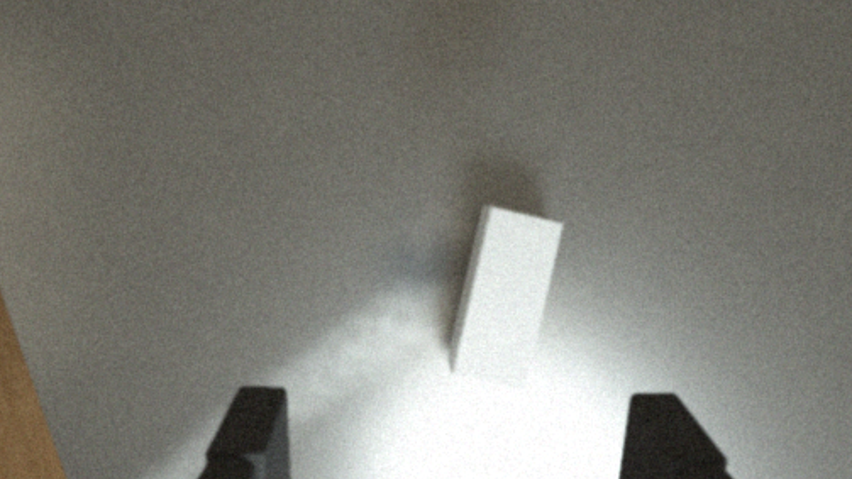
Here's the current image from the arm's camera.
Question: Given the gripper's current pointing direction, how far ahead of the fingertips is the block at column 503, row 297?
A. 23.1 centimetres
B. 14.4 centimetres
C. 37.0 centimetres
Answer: A

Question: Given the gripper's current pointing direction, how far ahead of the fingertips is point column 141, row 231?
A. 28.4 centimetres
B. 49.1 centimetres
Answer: A

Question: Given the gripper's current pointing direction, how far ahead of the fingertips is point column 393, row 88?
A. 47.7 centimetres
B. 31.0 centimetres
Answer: B

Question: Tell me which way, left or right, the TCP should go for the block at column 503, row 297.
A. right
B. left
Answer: A

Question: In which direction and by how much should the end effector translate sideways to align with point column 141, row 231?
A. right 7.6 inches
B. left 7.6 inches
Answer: B

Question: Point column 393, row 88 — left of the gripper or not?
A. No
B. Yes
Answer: B

